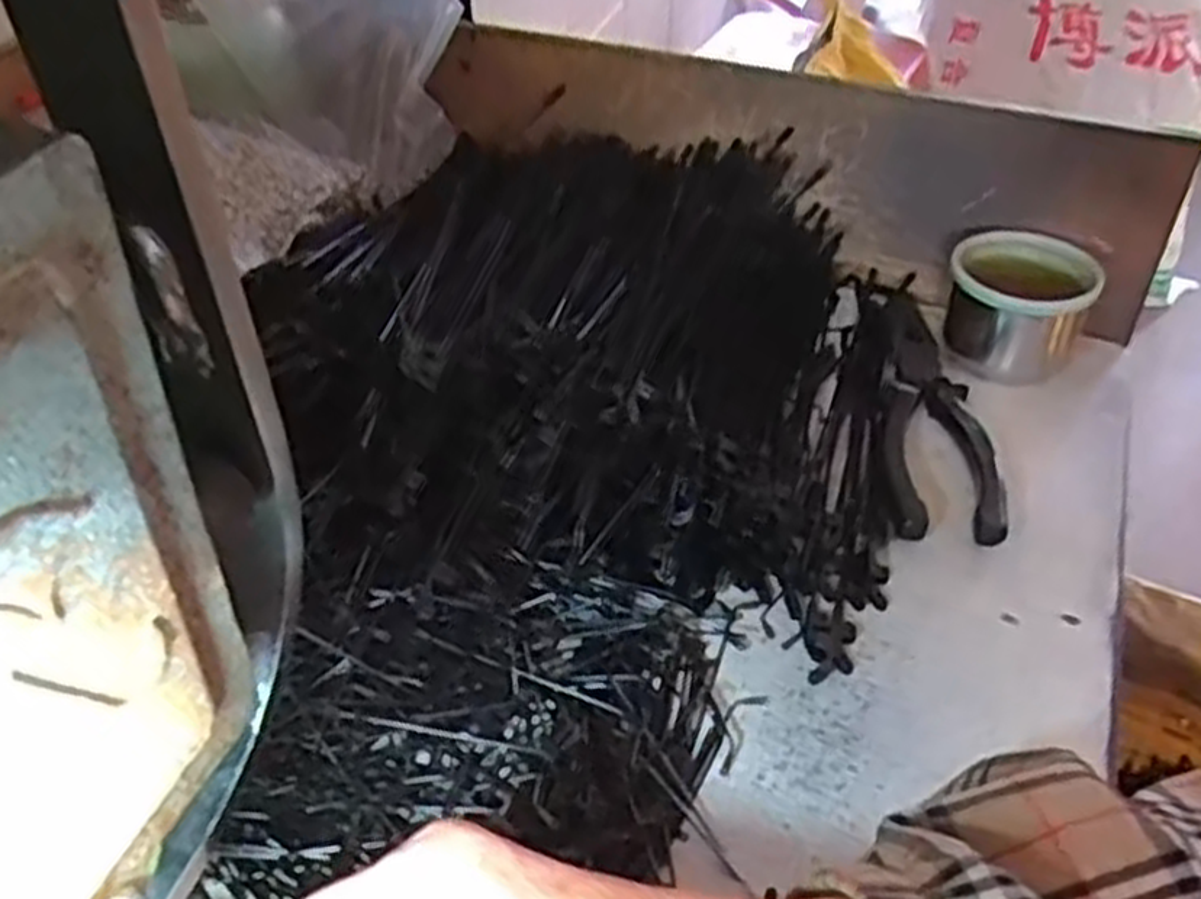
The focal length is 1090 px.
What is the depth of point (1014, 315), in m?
0.514
